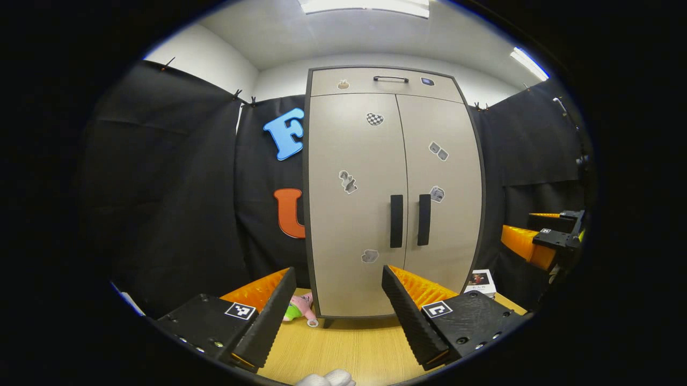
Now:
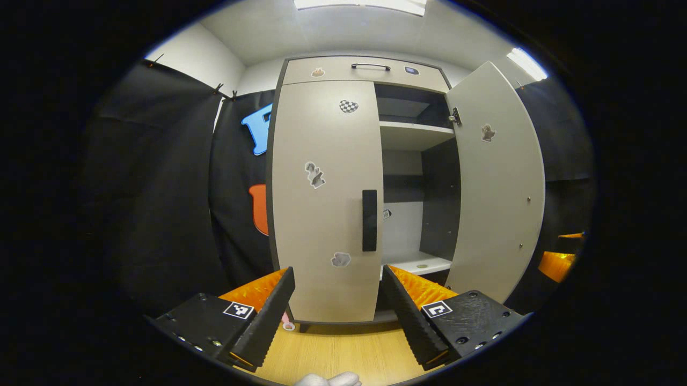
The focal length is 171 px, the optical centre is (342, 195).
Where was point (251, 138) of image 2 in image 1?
[274, 144]
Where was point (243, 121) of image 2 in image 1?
[265, 127]
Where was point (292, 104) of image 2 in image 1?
[322, 116]
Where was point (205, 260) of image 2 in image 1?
[230, 261]
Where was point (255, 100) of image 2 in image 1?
[275, 106]
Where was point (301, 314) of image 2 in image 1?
[328, 310]
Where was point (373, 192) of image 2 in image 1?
[400, 196]
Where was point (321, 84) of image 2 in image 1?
[348, 97]
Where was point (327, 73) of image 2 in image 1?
[352, 86]
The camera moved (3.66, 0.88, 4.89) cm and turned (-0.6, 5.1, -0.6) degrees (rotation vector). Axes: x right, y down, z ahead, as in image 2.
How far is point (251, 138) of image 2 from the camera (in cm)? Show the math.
Same point in image 1: (274, 144)
Lens distortion: too large to triangulate
Depth by eye ≈ 79.9 cm
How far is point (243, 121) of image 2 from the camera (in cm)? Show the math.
Same point in image 1: (265, 127)
Lens distortion: too large to triangulate
Depth by eye ≈ 77.5 cm
